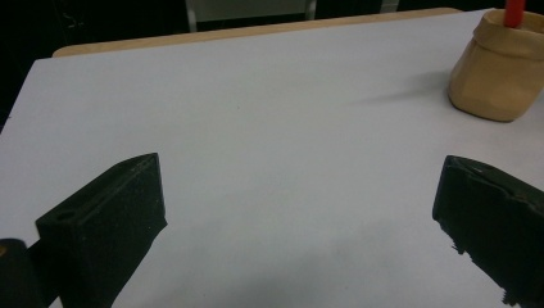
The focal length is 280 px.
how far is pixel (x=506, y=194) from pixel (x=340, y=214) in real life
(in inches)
About 4.7 inches.
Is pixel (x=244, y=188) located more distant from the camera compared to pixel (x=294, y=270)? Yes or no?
Yes.
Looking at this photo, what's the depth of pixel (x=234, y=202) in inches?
About 7.3 inches.
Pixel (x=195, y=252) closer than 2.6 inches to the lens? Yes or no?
No.
